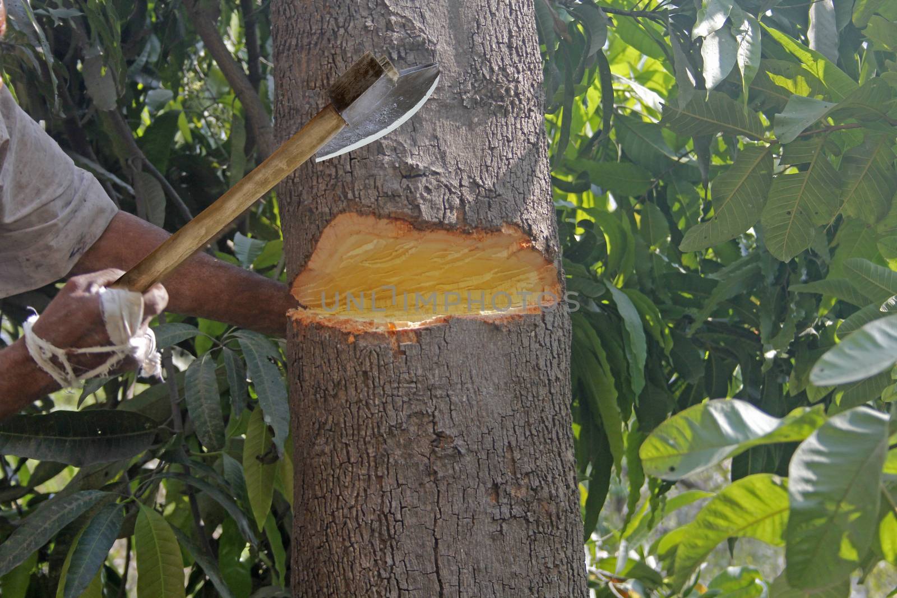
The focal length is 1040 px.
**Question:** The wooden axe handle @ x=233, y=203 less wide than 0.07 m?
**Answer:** Yes.

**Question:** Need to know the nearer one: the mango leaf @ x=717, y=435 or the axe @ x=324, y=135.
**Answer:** The mango leaf.

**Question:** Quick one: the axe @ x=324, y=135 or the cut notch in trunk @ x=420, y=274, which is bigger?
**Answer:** The axe.

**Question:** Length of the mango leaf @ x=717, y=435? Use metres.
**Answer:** 0.18 m.

